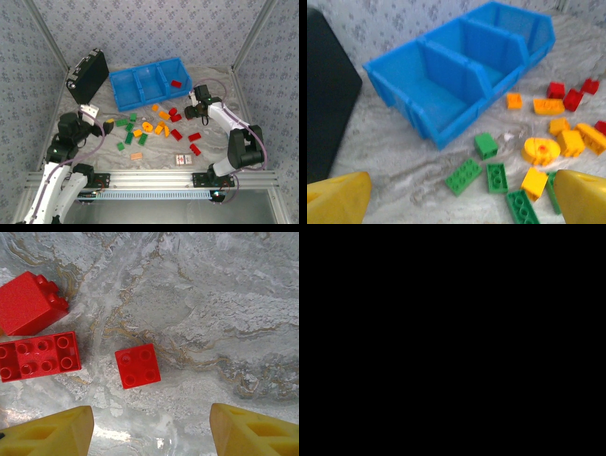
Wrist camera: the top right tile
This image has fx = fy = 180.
Teleop here, how wide is the green brick at [463, 176] so I can set the jaws?
A. 20mm
B. 35mm
C. 11mm
B
Work out how long the green brick at [463, 176] is.
A. 64mm
B. 45mm
A
Give the depth of the green brick at [463, 176] relative to the camera.
A. 599mm
B. 323mm
B
